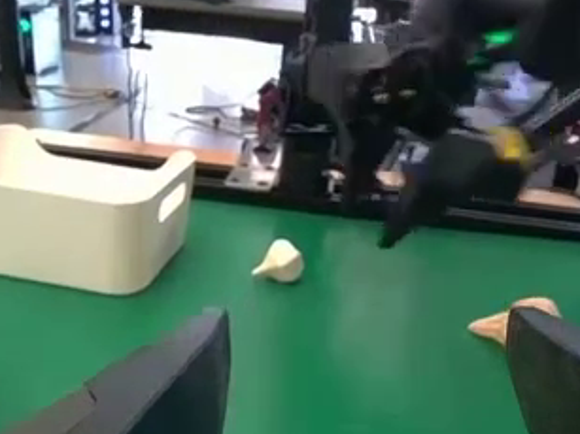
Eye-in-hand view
Q: I need to know which is nearer the camera, point [25, 144] or point [159, 208].
A: Comparing point [25, 144] with point [159, 208], the nearer to the camera is point [159, 208].
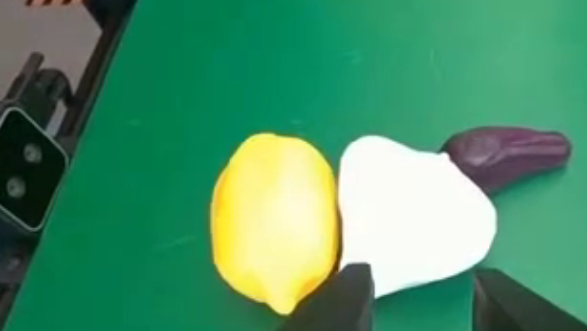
Q: I need to know which is nearer the camera, point [83, 220] or point [270, 220].
A: Comparing point [83, 220] with point [270, 220], the nearer to the camera is point [270, 220].
